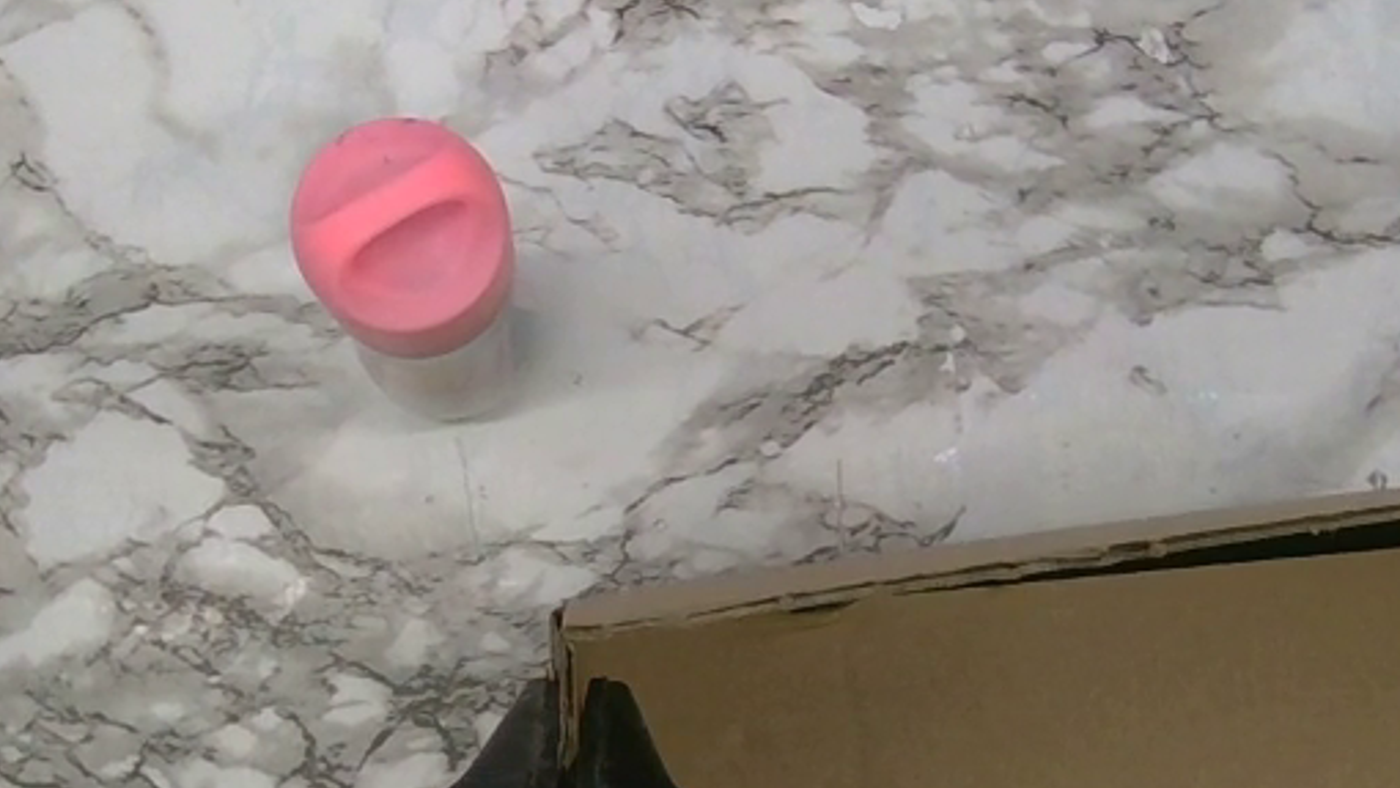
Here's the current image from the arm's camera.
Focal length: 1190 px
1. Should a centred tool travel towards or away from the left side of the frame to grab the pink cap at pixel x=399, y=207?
towards
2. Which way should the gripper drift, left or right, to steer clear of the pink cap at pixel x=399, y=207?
right
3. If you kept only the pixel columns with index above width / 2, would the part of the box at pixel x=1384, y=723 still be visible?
yes
